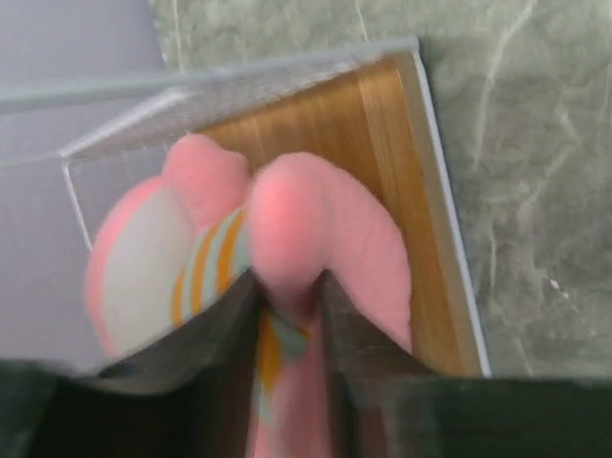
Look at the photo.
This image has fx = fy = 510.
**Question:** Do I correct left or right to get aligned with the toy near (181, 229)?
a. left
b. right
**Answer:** a

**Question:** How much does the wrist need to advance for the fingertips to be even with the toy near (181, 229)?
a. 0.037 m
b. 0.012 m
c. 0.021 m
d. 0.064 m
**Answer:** a

